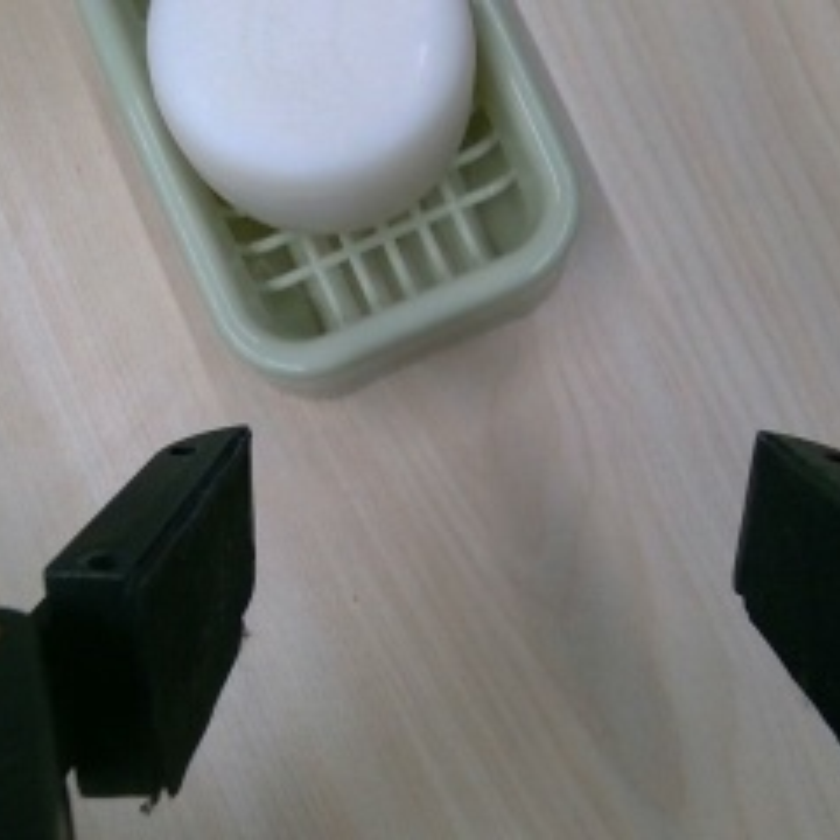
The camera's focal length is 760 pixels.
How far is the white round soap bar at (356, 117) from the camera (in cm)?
15.0
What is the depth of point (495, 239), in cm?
17.7
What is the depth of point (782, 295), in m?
0.20
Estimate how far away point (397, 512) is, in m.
0.19
